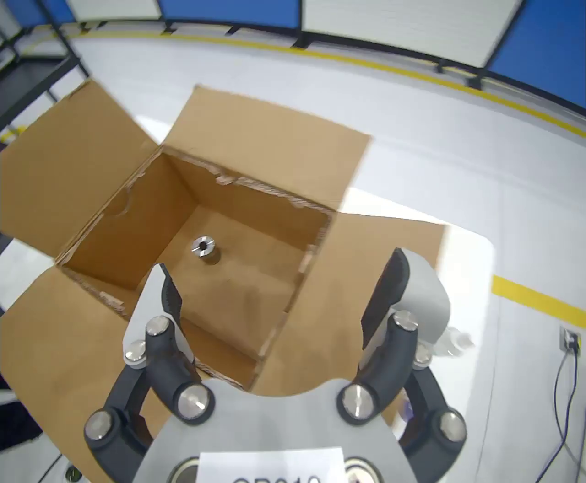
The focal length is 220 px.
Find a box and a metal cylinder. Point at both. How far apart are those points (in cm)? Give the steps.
Box: pixel (259, 176), depth ≈ 31.4 cm
Metal cylinder: pixel (204, 247), depth ≈ 39.6 cm
Offset across the image ≈ 14.9 cm
Depth offset = 39.6 - 31.4 = 8.2 cm
Distance = √(offset across the image² + depth offset²) = √(14.9² + 8.2²) = 17.0 cm
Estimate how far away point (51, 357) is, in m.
0.207
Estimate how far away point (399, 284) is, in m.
0.082
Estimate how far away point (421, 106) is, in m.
1.536
